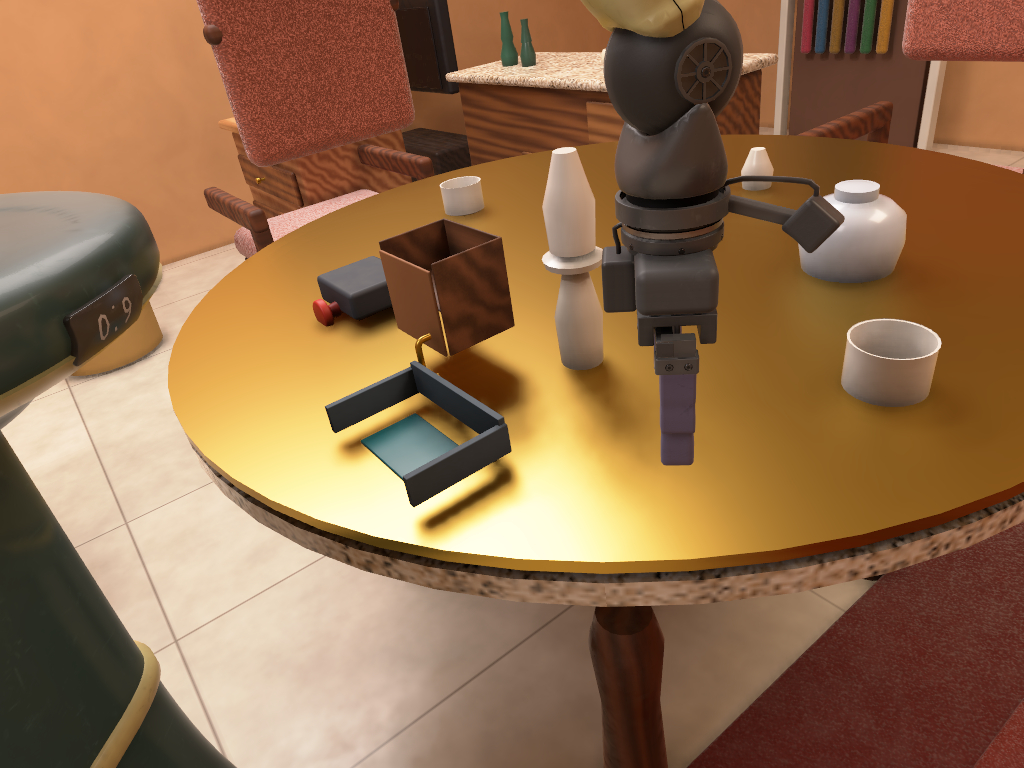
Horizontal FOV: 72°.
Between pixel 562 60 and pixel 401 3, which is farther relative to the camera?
pixel 401 3

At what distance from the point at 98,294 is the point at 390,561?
1.248 ft

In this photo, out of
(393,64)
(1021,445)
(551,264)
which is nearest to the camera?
(1021,445)

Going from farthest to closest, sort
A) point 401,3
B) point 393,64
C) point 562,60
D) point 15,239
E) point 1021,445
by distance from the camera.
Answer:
1. point 401,3
2. point 562,60
3. point 393,64
4. point 1021,445
5. point 15,239

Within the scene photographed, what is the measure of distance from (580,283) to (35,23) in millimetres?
3690

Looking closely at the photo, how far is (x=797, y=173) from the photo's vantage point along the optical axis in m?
1.414

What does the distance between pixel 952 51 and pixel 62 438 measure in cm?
302.2

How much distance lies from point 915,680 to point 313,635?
1200 mm

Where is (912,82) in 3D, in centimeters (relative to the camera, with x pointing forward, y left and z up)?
(374.5, -213.3, 160.6)

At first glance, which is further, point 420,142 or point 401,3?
point 420,142

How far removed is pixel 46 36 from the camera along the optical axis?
3.302m

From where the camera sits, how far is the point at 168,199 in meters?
3.852

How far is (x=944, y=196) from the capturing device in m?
1.202

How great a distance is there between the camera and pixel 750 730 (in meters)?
1.224

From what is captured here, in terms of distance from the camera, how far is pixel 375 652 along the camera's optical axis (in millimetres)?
1494

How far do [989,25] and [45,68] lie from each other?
3815 mm

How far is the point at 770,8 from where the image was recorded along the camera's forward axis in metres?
4.385

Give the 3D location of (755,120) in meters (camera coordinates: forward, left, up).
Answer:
(2.463, -0.853, 0.923)

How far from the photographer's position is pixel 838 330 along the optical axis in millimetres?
873

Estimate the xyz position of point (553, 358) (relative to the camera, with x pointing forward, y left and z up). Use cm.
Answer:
(90.9, -5.4, 3.3)

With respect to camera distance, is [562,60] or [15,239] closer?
[15,239]

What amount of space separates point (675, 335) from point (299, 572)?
153.3 centimetres

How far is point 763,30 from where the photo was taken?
4.480 meters
